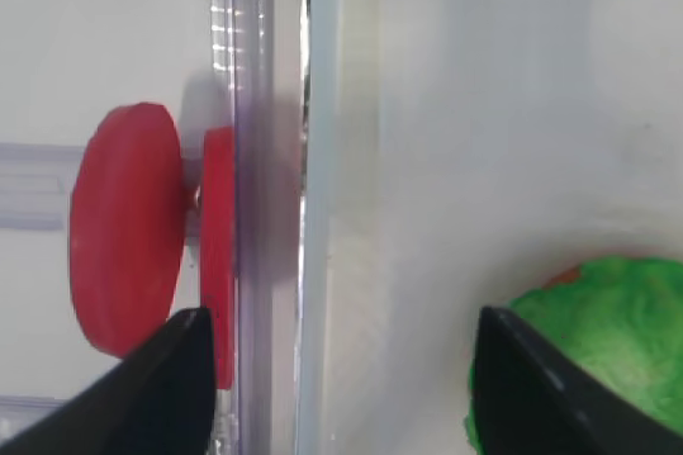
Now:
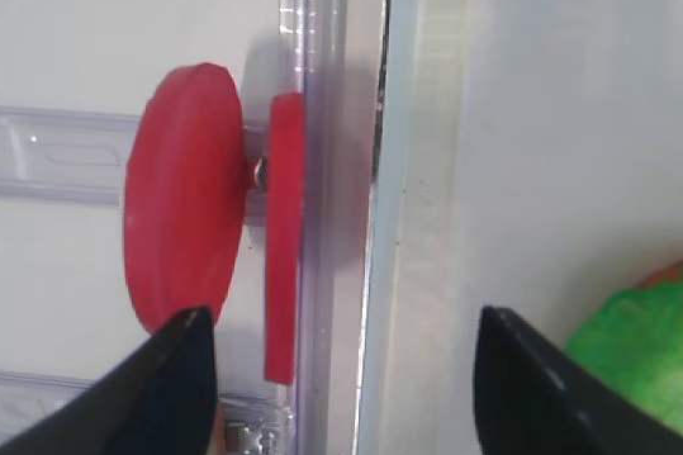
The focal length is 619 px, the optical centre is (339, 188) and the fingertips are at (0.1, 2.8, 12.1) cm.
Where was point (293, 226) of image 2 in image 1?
[227, 246]
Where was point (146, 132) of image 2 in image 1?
[89, 165]
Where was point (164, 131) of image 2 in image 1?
[106, 163]
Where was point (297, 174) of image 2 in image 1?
[229, 198]
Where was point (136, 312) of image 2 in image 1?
[82, 329]
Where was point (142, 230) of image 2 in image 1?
[87, 252]
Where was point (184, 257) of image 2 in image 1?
[126, 277]
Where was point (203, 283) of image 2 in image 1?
[146, 299]
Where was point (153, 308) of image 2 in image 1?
[99, 325]
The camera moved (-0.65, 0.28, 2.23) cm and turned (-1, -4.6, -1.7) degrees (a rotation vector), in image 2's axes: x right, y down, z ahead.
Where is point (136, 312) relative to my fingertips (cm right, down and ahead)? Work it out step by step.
In image 1: (82, 329)
Lens distortion: small
Corrected for the turn = (82, 329) rotated by (1, 4.6, 1.7) degrees = (136, 307)
Shift in y = 307 − 312 = -5 px, too small to triangulate
Depth by eye ≈ 15.0 cm
Right of the camera = (x − centre x) × depth / focal length = (136 − 339) × 15.0 / 619 = -4.9 cm
Down from the camera = (y − centre y) × depth / focal length = (312 − 188) × 15.0 / 619 = 3.0 cm
From the fingertips = (right, down, depth) − fingertips = (-4.9, 3.0, 15.0) − (0.1, 2.8, 12.1) = (-5.0, 0.2, 2.9) cm
Between the fingers? no
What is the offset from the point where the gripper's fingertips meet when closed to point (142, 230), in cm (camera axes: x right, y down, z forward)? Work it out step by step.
In image 1: (87, 252)
Lens distortion: small
Corrected for the turn = (87, 252) rotated by (1, 4.6, 1.7) degrees = (142, 233)
Shift in y = 233 − 230 = 3 px, too small to triangulate
Depth by eye ≈ 13.9 cm
Right of the camera = (x − centre x) × depth / focal length = (142 − 339) × 13.9 / 619 = -4.4 cm
Down from the camera = (y − centre y) × depth / focal length = (230 − 188) × 13.9 / 619 = 0.9 cm
From the fingertips = (right, down, depth) − fingertips = (-4.4, 0.9, 13.9) − (0.1, 2.8, 12.1) = (-4.5, -1.9, 1.8) cm
Between the fingers? no
